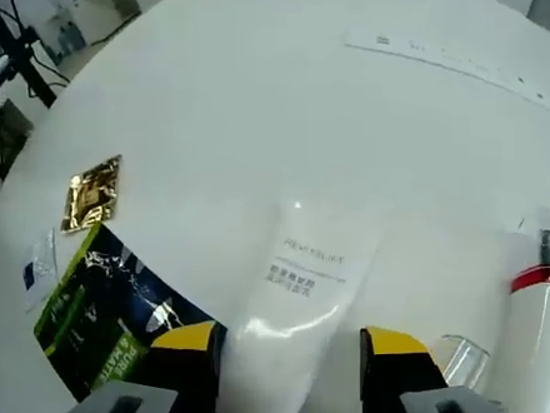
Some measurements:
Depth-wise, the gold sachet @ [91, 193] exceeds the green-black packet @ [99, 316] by 2in.
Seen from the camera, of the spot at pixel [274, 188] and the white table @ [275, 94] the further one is the white table @ [275, 94].
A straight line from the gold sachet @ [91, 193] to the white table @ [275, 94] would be 7in long.
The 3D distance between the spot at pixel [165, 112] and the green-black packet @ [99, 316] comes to 7in.
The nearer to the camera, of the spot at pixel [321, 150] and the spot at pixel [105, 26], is the spot at pixel [321, 150].
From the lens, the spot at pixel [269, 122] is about 8in away.
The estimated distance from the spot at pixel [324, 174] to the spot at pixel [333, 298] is 3in.
